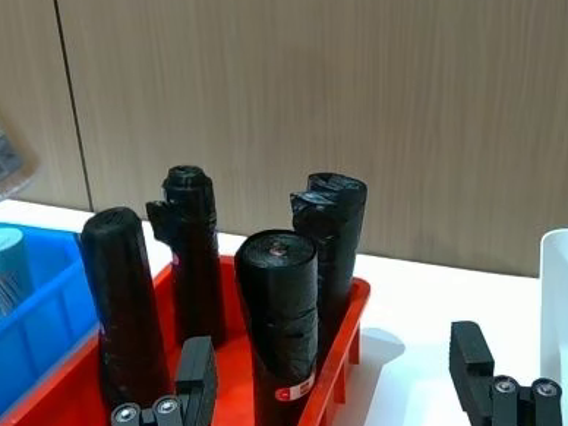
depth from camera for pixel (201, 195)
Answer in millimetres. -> 452 mm
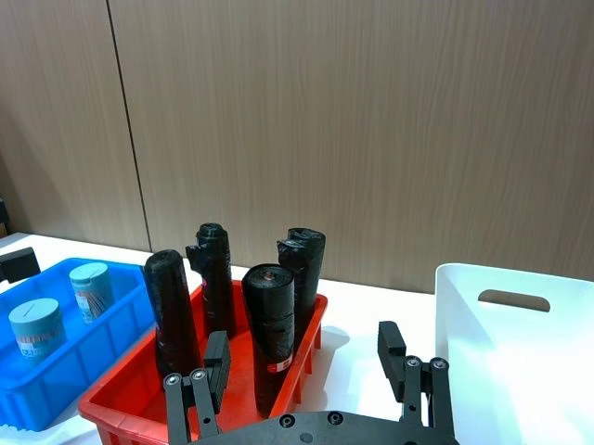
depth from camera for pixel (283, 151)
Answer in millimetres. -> 597 mm
